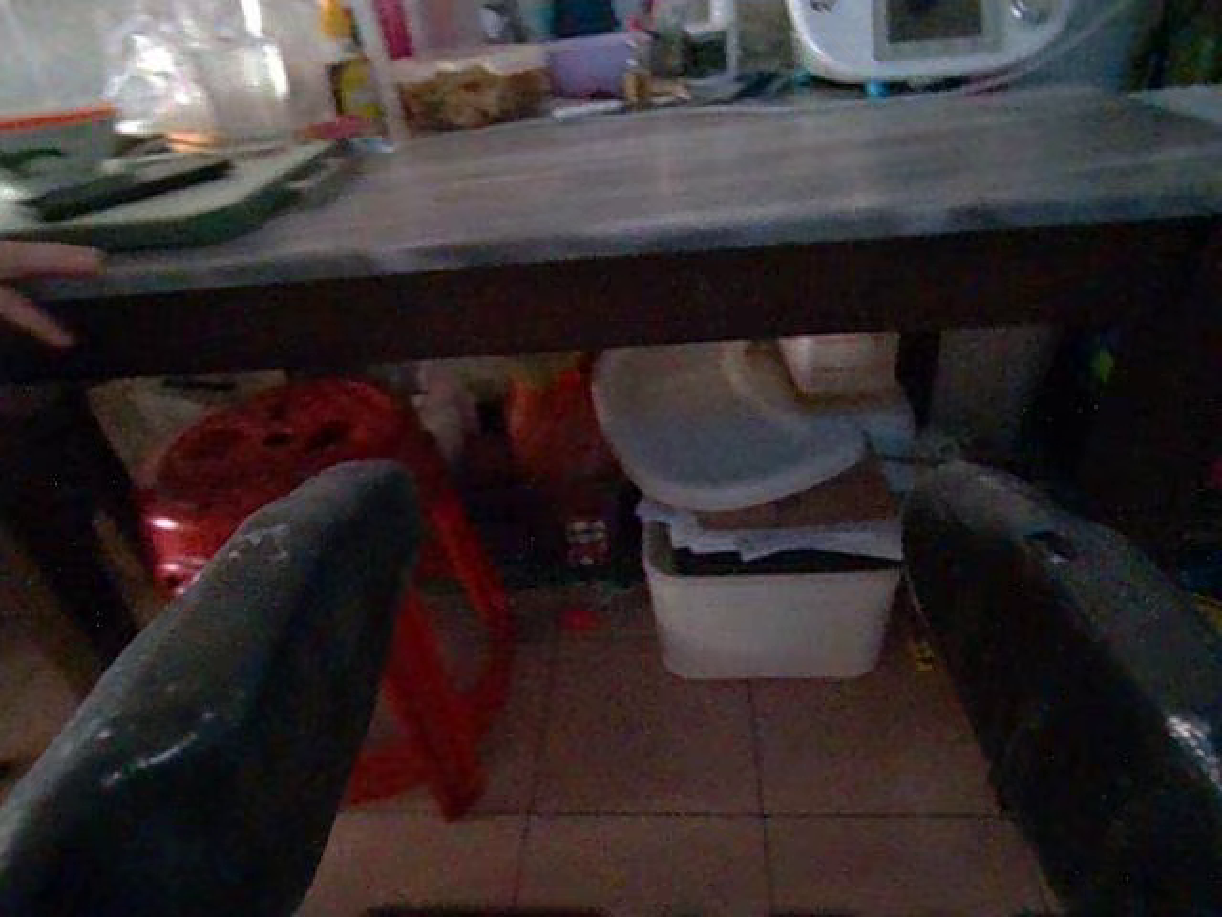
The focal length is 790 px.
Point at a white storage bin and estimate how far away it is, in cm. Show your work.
Location: (739, 625)
Endpoints: (651, 597), (882, 636)
Apparent size = √((882 − 651)² + (636 − 597)²) = 234 px
Physical size ≈ 29.4 cm
Distance = focal length × physical size ÷ apparent size = 790 × 29.4 ÷ 234 = 99.3 cm
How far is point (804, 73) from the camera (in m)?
0.857
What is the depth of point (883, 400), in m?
1.043
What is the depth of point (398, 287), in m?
0.520
